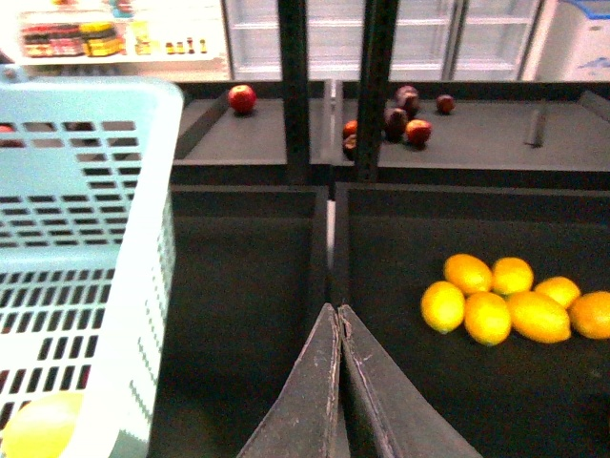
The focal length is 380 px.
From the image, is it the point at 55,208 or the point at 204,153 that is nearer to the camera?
the point at 55,208

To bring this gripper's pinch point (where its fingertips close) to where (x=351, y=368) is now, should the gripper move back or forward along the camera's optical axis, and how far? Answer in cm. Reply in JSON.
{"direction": "back", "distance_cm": 2.1}

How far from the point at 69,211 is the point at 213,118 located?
3.439 ft

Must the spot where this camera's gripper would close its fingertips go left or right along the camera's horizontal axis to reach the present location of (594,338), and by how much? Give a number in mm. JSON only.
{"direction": "right", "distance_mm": 426}

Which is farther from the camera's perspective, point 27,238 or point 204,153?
point 204,153

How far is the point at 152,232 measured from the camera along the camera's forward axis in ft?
0.727

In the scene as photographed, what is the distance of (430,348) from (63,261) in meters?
0.496

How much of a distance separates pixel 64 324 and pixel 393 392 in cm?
39.9

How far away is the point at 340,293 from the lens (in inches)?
22.97

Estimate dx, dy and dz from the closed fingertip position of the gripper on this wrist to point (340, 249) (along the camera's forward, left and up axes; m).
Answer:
(0.565, -0.054, -0.005)

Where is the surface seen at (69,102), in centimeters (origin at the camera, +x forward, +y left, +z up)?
(30.0, 18.9, 10.5)

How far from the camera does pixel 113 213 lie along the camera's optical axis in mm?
380

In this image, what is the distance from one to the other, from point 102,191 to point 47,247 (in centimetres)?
11.2

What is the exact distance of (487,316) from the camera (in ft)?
1.789

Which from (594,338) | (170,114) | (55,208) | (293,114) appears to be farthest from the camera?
(293,114)

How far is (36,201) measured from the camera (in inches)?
14.54

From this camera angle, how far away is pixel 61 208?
0.368 metres

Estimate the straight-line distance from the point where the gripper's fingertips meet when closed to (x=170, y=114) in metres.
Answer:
0.238

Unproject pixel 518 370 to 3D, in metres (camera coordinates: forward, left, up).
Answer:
(0.528, -0.300, -0.192)

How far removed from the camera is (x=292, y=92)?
749mm

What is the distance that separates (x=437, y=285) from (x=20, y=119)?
1.839 feet

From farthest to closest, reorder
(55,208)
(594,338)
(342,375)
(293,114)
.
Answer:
(293,114), (594,338), (55,208), (342,375)

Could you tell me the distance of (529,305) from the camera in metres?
0.563

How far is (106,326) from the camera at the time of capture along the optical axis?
18.6 centimetres

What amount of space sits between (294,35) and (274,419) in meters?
0.734

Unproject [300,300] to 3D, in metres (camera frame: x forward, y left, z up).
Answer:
(0.650, 0.008, -0.113)
